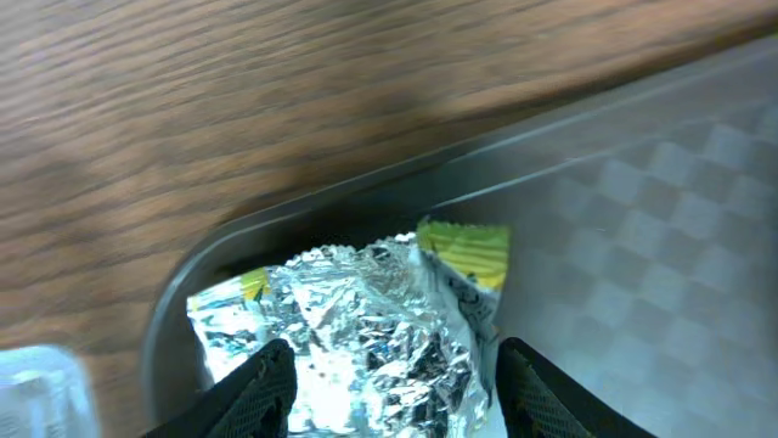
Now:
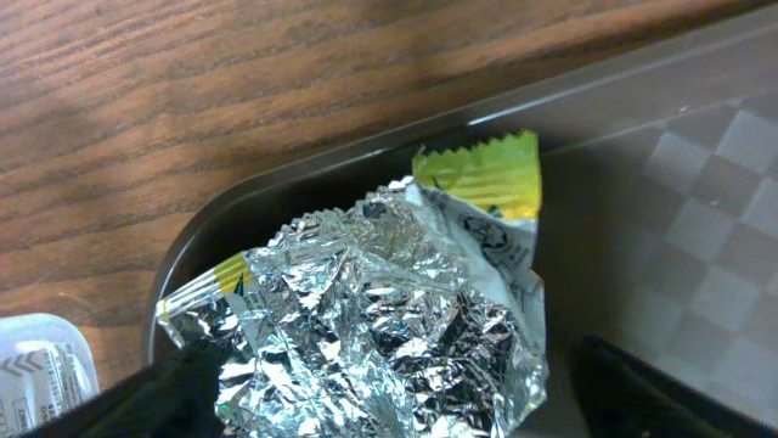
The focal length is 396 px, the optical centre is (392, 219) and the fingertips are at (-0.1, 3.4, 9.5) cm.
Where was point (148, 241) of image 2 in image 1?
[141, 276]
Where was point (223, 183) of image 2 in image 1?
[210, 223]
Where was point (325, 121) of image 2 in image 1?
[295, 170]
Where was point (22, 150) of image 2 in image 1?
[21, 199]
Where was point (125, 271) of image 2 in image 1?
[118, 304]
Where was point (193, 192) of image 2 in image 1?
[182, 232]
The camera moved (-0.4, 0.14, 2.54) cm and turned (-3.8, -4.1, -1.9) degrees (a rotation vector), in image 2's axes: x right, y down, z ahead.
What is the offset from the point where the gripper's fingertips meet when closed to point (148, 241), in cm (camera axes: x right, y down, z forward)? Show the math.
Same point in image 1: (141, 276)
Lens distortion: small
Without the rotation = (141, 276) rotated by (3.8, 4.1, 1.9) degrees = (179, 240)
Shift in x = 179 − 148 = 31 px
Pixels from centre = 179 − 392 = -213 px
Depth = (focal length × move right − pixels from centre × move ahead) / shift = (396 × (-0.4) − (-213) × 2.54) / 31 = (-158.4 − (-541.02)) / 31 = 382.62 / 31 = 12.3 cm
Right of the camera = (x − centre x) × depth / focal length = (148 − 392) × 12.3 / 396 = -7.6 cm
Down from the camera = (y − centre y) × depth / focal length = (241 − 219) × 12.3 / 396 = 0.7 cm
Offset = (right, down, depth) − fingertips = (-7.6, 0.7, 12.3) − (-0.1, 3.4, 9.5) = (-7.5, -2.7, 2.8) cm
Between the fingers? no
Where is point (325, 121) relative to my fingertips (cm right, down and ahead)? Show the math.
Same point in image 1: (295, 170)
Lens distortion: small
Without the rotation = (295, 170) rotated by (3.8, 4.1, 1.9) degrees = (326, 141)
Shift in y = 141 − 121 = 20 px
Pixels from centre = 141 − 219 = -78 px
Depth = (focal length × move down − pixels from centre × move ahead) / shift = (396 × 0.14 − (-78) × 2.54) / 20 = (55.44 − (-198.12)) / 20 = 253.56 / 20 = 12.7 cm
Right of the camera = (x − centre x) × depth / focal length = (325 − 392) × 12.7 / 396 = -2.1 cm
Down from the camera = (y − centre y) × depth / focal length = (121 − 219) × 12.7 / 396 = -3.1 cm
Offset = (right, down, depth) − fingertips = (-2.1, -3.1, 12.7) − (-0.1, 3.4, 9.5) = (-2.0, -6.5, 3.2) cm
Between the fingers? no
